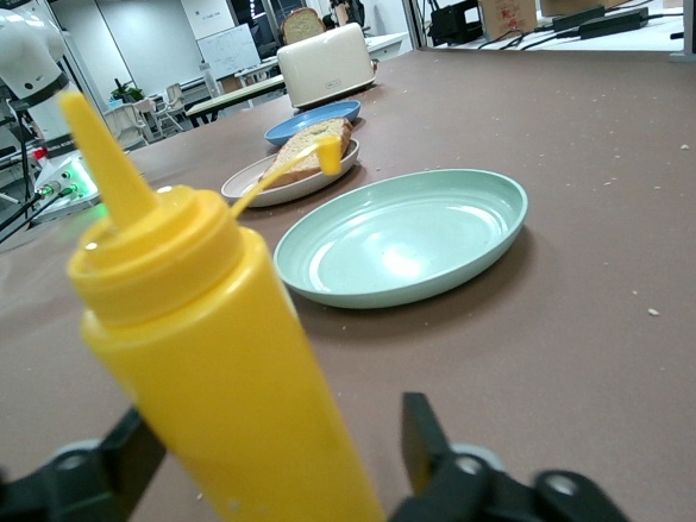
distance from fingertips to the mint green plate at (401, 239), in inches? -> 9.4 inches
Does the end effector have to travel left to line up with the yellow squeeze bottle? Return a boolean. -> True
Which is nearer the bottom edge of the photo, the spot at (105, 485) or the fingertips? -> The spot at (105, 485)
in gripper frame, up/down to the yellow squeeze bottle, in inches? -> 2.0 inches up
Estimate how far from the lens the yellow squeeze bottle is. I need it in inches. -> 3.7 inches
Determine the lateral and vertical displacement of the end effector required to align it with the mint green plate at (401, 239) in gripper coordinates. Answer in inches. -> 3.2 inches right / 1.3 inches up
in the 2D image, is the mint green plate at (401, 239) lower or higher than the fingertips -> Higher
